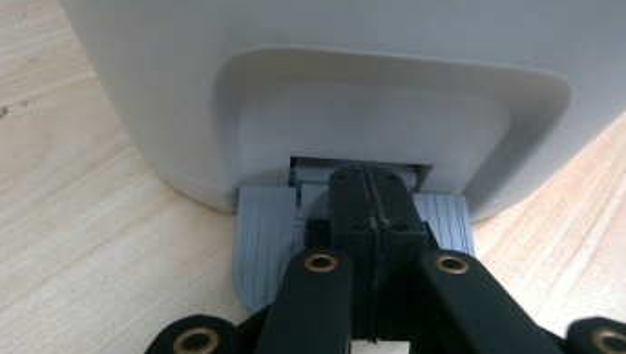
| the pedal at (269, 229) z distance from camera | 95 mm. |
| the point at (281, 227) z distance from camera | 95 mm. |
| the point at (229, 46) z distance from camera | 68 mm. |
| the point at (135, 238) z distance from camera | 128 mm. |
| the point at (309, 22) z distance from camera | 63 mm. |
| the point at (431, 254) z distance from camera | 73 mm. |
